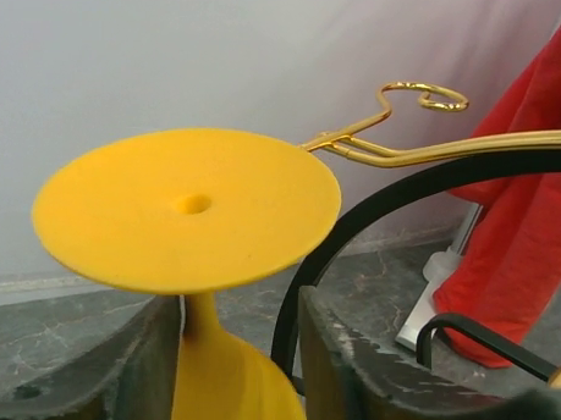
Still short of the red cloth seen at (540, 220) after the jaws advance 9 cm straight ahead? yes
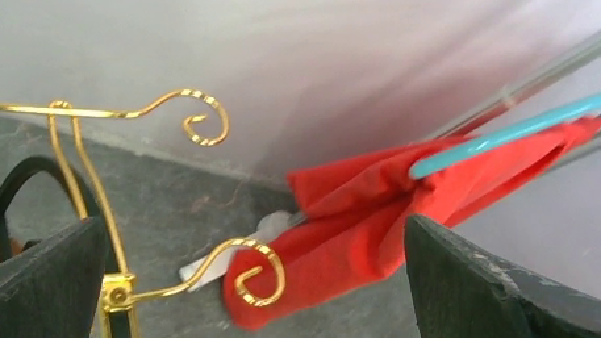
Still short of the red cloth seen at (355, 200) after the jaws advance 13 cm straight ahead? yes
